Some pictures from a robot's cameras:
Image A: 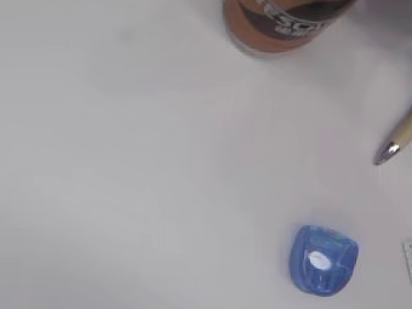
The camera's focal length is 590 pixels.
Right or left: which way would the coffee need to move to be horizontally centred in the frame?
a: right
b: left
b
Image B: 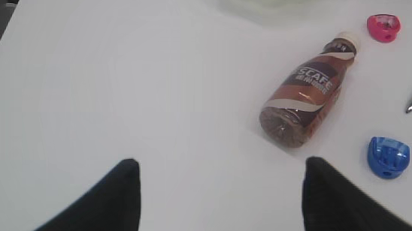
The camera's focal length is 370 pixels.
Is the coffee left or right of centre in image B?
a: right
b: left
a
